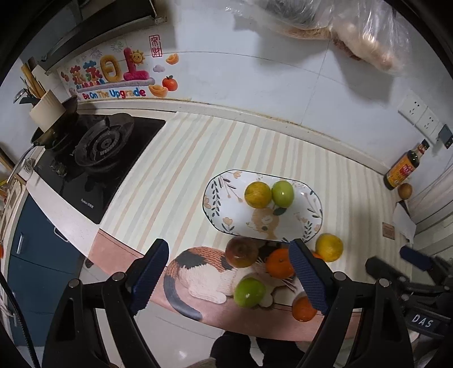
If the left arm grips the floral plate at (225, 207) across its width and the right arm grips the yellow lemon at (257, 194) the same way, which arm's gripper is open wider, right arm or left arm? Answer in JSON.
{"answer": "left arm"}

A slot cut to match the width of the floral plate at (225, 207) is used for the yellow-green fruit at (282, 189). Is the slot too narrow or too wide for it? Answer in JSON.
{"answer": "too wide"}

